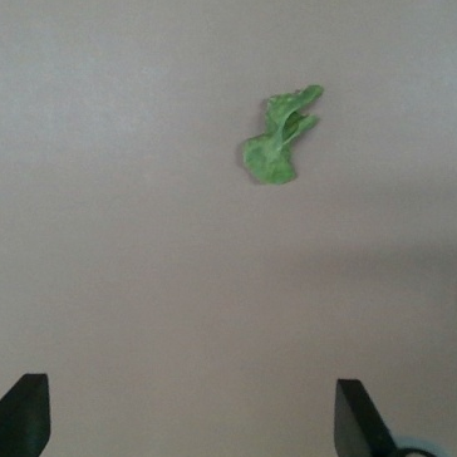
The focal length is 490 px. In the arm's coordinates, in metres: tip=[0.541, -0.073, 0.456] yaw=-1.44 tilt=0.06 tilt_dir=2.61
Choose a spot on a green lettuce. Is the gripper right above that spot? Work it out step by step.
Green lettuce: pixel (281, 137)
Going straight down, the gripper lands at: (228, 219)
Gap right in the picture ~ 0.065 m
Gap up in the picture ~ 0.099 m
Picture right, in the arm's axes = (cos(yaw), sin(yaw)) = (cos(-1.44), sin(-1.44)) = (0.130, -0.991)
Picture up, in the arm's axes = (-sin(yaw), cos(yaw)) = (0.991, 0.130)
Move = gap right * picture right + gap up * picture up = 0.065 * (0.130, -0.991) + 0.099 * (0.991, 0.130) = (0.107, -0.052) m
Target = tip + move = (0.541, -0.073) + (0.107, -0.052) = (0.648, -0.125) m
Distance to move = sqrt(0.107**2 + (-0.052)**2) = 0.119 m
Lined up (within 0.02 m)? 0.119 >= 0.02, so no
